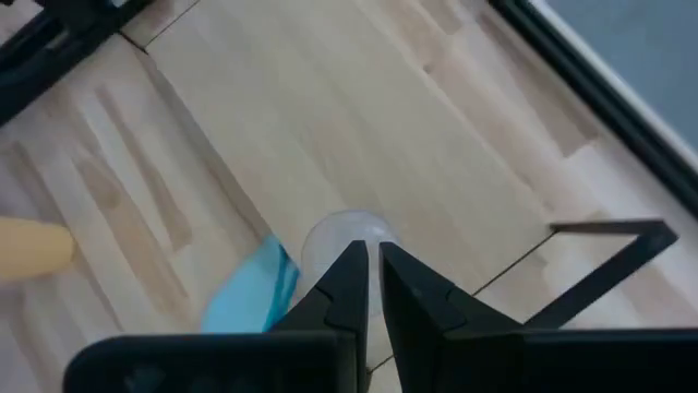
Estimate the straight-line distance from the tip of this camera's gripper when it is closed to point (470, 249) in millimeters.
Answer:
219

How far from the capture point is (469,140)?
31.6 cm

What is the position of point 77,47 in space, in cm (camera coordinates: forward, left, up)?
(43.6, 33.4, 18.3)

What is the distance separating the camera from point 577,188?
337 mm

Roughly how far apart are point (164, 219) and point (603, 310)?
1.508ft

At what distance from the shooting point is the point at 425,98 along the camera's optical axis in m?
0.327

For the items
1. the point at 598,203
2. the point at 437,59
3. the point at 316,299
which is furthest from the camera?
the point at 437,59

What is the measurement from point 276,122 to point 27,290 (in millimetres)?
374

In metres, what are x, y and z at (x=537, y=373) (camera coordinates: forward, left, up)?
(0.037, -0.020, -0.019)

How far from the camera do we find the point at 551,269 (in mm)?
334

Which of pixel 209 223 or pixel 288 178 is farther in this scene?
pixel 209 223

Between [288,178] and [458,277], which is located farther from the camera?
[288,178]

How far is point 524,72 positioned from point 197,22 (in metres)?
0.345

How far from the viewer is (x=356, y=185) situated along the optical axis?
32.8 cm

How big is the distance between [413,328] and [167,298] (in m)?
0.396

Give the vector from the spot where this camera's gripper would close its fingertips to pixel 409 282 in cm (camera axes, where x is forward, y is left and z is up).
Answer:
(-3.2, -0.3, -0.1)

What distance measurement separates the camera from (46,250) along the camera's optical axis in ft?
1.260

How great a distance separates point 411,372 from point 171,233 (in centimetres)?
39.0

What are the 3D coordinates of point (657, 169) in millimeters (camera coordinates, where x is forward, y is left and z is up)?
(324, -286, 23)

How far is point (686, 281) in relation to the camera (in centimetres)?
31.4

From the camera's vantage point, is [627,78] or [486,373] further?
[627,78]

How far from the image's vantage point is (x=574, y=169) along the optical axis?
0.339 meters

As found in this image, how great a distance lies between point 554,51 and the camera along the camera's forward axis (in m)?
0.346

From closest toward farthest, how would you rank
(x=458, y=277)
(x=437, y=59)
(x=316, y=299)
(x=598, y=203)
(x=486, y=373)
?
(x=486, y=373) < (x=316, y=299) < (x=458, y=277) < (x=598, y=203) < (x=437, y=59)

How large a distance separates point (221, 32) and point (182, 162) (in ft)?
0.495

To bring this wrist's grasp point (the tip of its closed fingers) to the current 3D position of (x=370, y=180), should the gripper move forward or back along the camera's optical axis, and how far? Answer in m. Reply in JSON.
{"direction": "forward", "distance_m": 0.217}

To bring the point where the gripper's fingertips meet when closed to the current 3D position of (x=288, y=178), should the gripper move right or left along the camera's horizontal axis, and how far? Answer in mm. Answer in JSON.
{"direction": "left", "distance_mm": 67}
